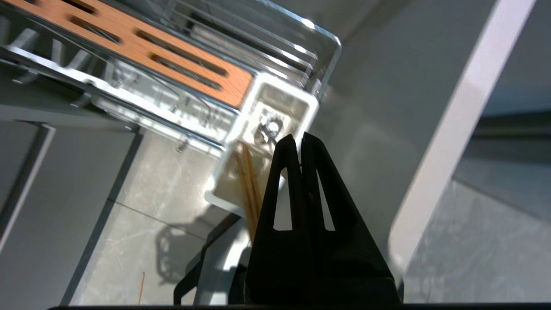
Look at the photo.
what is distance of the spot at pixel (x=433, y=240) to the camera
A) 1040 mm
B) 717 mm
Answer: A) 1040 mm
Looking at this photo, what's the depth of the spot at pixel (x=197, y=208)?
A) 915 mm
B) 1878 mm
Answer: A) 915 mm
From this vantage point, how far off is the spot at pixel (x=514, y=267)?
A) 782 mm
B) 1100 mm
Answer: B) 1100 mm
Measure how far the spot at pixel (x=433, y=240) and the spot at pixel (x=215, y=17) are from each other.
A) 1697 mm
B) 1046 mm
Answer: B) 1046 mm
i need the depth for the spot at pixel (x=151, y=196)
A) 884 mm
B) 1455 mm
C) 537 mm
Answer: A) 884 mm
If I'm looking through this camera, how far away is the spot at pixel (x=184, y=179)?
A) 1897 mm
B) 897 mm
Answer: B) 897 mm
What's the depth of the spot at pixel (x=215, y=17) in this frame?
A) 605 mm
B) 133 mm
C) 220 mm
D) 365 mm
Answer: A) 605 mm
